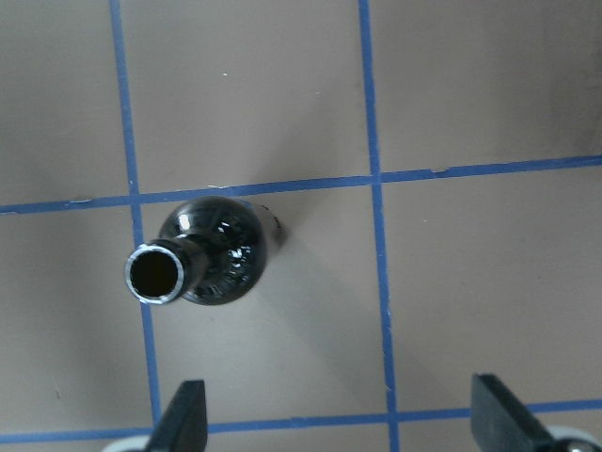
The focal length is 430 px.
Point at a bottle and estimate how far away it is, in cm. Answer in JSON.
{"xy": [208, 256], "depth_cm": 22.8}
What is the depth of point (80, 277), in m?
0.445
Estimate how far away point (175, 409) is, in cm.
12.4
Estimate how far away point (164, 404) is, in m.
0.450
